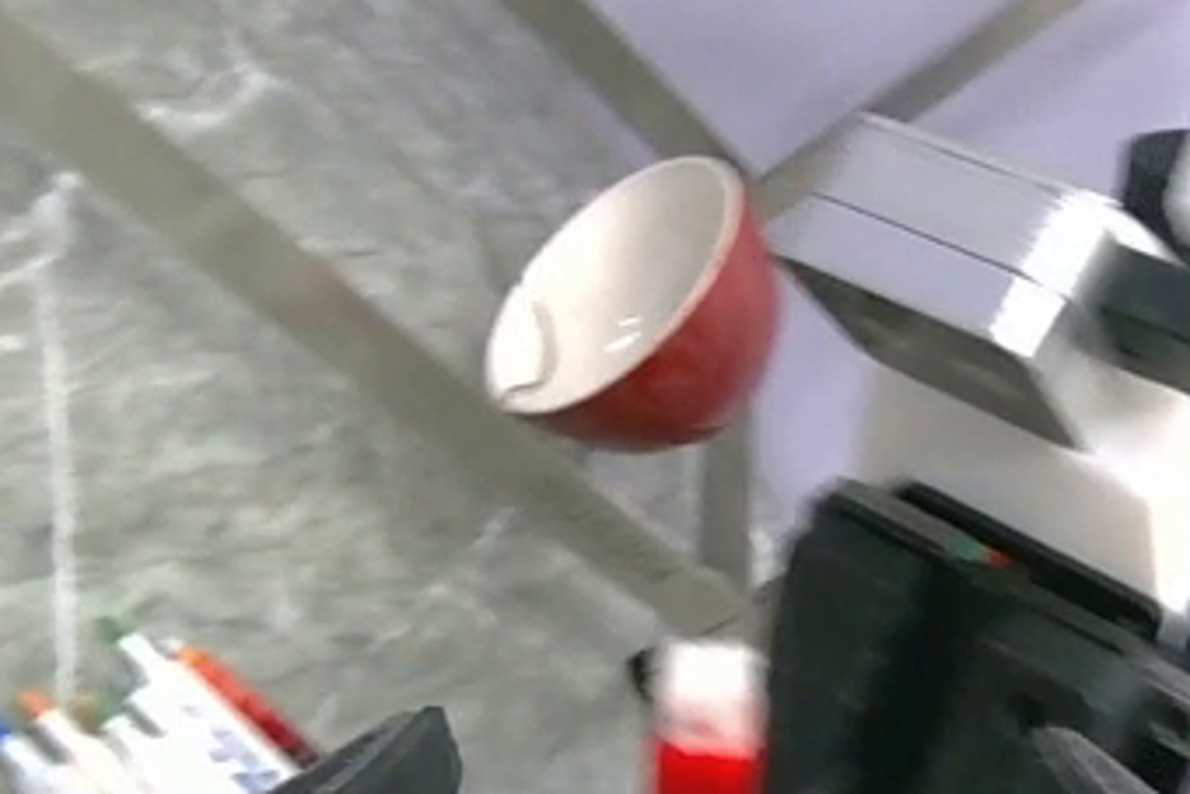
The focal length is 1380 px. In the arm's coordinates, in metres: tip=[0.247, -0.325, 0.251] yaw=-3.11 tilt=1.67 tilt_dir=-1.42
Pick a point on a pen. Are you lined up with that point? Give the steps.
Pen: at (705, 683)
Going straight down, the gripper lands at: (697, 771)
Gap right in the image ~ -0.003 m
Gap up in the image ~ 0.008 m
Image right, in the arm's axes = (cos(yaw), sin(yaw)) = (cos(-3.11), sin(-3.11)) = (-1.000, -0.032)
Image up, in the arm's axes = (-sin(yaw), cos(yaw)) = (0.032, -1.000)
Move = gap right * image right + gap up * image up = -0.003 * (-1.000, -0.032) + 0.008 * (0.032, -1.000) = (0.003, -0.008) m
New position = tip + move = (0.247, -0.325) + (0.003, -0.008) = (0.250, -0.333) m
Distance to move = sqrt(0.003**2 + (-0.008)**2) = 0.009 m
Lined up (within 0.02 m)? 0.009 < 0.02, so yes
